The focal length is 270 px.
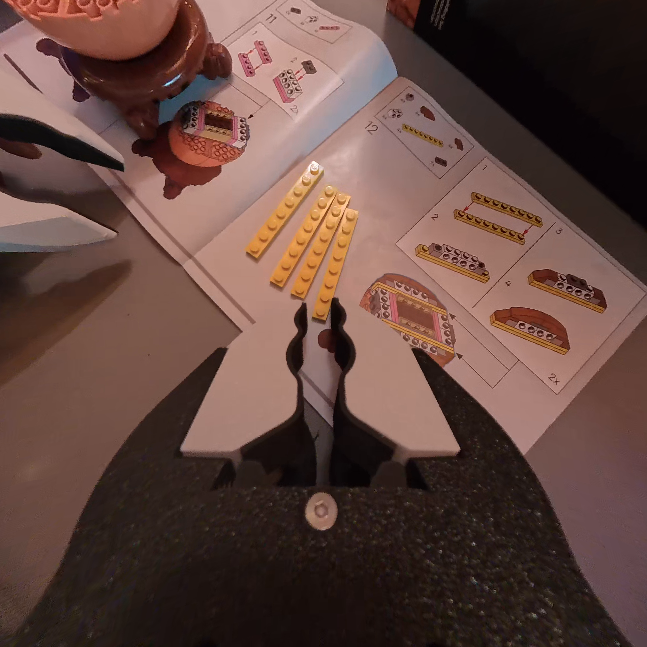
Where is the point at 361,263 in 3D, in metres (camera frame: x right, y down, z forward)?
(0.021, -0.034, 0.152)

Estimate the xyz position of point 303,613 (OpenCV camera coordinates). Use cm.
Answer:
(-0.3, 4.1, 3.9)

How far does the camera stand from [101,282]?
15.1 cm

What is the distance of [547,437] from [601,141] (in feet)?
0.512

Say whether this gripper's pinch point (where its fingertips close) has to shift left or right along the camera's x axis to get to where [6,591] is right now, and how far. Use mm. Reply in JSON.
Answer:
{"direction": "left", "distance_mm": 149}

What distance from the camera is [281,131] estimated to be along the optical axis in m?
0.157

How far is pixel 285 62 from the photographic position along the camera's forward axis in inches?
6.57

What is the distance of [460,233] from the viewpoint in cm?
15.5

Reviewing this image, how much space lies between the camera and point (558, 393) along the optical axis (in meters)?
0.142

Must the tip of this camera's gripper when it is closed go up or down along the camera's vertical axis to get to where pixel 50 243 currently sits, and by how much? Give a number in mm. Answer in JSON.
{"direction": "up", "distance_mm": 25}

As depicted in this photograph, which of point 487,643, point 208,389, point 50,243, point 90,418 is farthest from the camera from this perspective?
point 90,418

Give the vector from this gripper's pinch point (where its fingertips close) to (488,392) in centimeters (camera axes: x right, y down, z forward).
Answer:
(8.8, 4.6, -0.1)

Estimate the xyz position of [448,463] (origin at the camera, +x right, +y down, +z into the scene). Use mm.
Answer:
(28, 31, 61)

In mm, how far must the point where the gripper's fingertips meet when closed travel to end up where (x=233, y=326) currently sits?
50

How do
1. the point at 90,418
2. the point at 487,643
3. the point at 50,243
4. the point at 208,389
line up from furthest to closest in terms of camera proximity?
the point at 90,418, the point at 50,243, the point at 208,389, the point at 487,643

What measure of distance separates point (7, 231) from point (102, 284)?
4.5 cm

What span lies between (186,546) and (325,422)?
9.9 cm

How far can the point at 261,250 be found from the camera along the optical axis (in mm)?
148

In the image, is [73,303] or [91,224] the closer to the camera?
[91,224]

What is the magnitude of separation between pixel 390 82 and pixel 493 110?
0.065 m

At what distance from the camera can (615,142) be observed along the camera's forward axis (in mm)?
138

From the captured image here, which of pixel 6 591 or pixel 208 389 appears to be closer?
pixel 208 389

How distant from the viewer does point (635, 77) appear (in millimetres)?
118

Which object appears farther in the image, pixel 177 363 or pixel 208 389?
pixel 177 363

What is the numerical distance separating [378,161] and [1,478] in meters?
0.261

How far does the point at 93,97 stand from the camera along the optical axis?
16.7cm

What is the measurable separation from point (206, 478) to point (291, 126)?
0.178 meters
